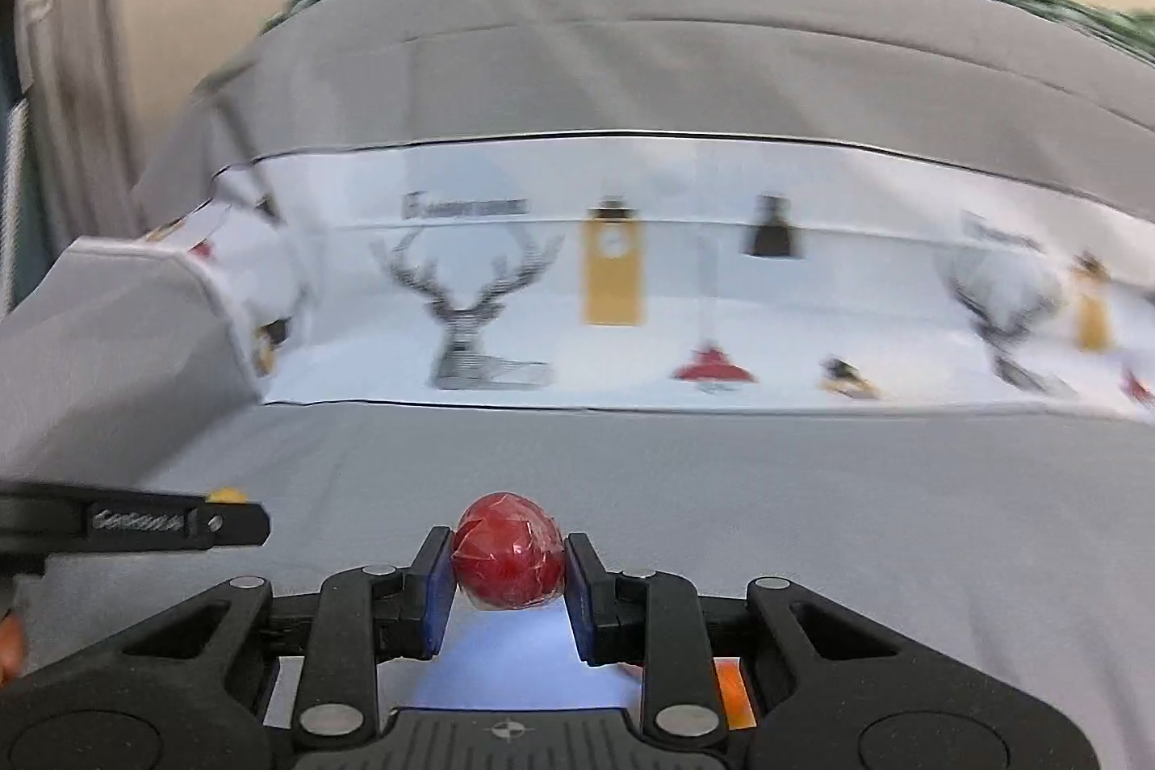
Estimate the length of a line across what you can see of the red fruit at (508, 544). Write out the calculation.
Actual size ≈ 2.8 cm
Opposite edges: (508, 492), (508, 609)
Apparent size = 609 - 492 = 117 px
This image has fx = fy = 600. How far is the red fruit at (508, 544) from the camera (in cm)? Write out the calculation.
Depth = focal length · actual size / apparent size = 600 · 2.8 / 117 = 14.4 cm
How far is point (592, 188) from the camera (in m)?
0.589
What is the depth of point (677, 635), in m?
0.076
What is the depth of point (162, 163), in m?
0.684
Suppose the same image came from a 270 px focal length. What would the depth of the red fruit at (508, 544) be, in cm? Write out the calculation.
Depth = focal length · actual size / apparent size = 270 · 2.8 / 117 = 6.5 cm
